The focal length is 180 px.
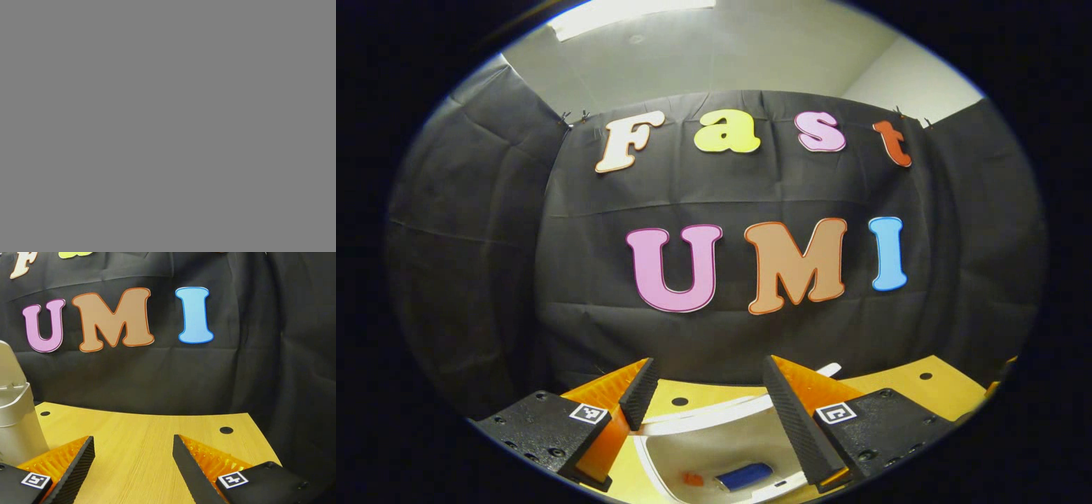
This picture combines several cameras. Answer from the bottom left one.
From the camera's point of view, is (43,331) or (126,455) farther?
(43,331)

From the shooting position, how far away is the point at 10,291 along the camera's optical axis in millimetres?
582

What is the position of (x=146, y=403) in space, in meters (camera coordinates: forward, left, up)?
(0.817, 0.099, -0.137)

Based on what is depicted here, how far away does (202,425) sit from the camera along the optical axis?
670mm

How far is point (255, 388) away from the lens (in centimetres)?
79.5

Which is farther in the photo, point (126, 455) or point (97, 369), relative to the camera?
point (97, 369)

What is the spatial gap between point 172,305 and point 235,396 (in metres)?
0.555

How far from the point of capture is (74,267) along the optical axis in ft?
2.073

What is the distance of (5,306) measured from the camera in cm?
60.2

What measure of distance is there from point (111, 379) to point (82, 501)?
2.020 ft

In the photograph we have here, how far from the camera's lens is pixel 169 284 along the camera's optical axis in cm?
68.3

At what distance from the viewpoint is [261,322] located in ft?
2.363

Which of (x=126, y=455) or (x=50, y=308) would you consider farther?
(x=50, y=308)

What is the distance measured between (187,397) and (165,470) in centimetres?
44.0

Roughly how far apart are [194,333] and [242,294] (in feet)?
1.092

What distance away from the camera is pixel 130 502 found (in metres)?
0.293

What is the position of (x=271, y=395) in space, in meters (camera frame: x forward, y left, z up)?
(0.807, -0.556, -0.105)

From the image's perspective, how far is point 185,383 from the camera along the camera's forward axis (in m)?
0.792

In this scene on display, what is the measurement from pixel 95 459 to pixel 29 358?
2.396 ft

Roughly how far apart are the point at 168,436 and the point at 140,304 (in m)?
0.621

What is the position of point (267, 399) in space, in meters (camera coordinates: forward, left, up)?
(0.810, -0.529, -0.122)
